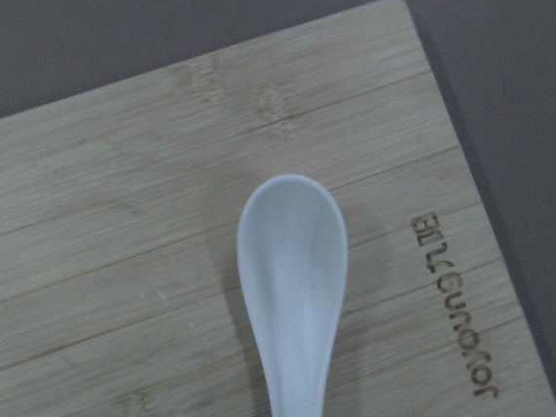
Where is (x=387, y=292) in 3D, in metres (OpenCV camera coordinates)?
(0.040, 0.031, 0.167)

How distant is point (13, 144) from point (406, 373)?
0.541 ft

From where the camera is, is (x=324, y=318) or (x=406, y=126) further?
(x=406, y=126)

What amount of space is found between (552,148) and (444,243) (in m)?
0.069

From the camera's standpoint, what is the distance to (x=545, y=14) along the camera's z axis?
0.654 feet

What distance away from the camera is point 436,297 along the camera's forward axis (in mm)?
169

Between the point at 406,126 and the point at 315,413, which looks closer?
the point at 315,413

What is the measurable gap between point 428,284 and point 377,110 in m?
0.068

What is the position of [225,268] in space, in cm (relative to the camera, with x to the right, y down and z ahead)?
(-1.9, 2.2, 16.3)

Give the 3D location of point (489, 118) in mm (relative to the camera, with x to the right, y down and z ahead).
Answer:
(88, -38, 193)

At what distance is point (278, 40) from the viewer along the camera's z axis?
0.174m

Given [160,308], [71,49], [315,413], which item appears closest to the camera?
[315,413]

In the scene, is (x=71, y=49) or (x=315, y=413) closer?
(x=315, y=413)

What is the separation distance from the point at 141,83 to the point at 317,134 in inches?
2.69

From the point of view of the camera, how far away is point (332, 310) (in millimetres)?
149

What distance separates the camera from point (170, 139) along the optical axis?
16.7 cm

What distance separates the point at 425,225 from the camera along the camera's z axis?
0.562 ft

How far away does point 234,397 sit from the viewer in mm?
158

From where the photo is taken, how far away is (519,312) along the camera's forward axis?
17.1 centimetres

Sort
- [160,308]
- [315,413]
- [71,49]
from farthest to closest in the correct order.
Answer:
[71,49], [160,308], [315,413]

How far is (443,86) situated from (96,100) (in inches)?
5.48

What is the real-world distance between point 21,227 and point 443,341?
158 millimetres

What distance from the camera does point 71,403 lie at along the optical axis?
0.502 feet
